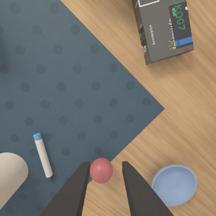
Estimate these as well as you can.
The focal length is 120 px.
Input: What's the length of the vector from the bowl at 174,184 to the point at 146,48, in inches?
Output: That's roughly 10.2 inches.
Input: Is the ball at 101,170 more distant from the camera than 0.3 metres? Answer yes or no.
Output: no
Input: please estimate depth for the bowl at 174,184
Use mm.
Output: It's 246 millimetres away.
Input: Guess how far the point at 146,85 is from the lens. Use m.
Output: Its depth is about 0.216 metres.
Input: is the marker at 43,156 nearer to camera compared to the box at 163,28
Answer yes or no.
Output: no
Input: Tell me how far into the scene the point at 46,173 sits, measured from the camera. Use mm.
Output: Roughly 222 millimetres.
